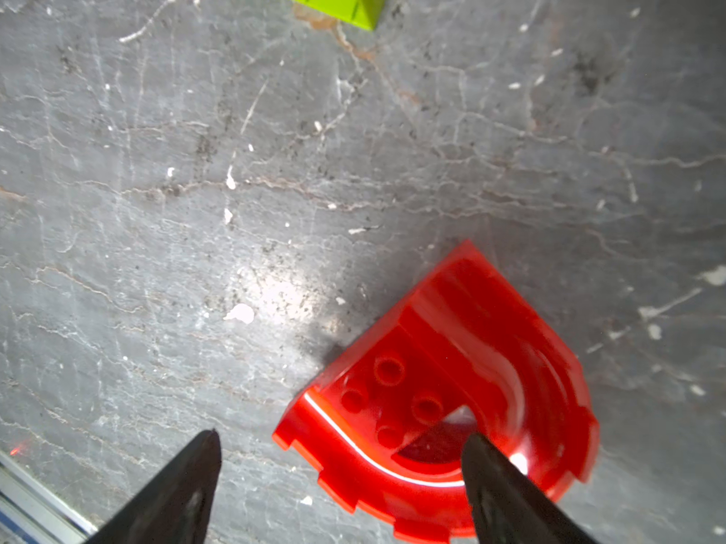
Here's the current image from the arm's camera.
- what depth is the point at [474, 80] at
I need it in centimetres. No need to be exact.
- Roughly 9cm
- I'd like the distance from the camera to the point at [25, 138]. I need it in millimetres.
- Roughly 132mm
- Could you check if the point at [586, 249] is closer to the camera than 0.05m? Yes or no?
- No
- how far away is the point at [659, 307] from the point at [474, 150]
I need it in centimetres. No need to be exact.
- Roughly 7cm
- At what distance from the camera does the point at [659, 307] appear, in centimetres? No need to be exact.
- Roughly 10cm
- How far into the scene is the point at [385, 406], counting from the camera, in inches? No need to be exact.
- Roughly 4in
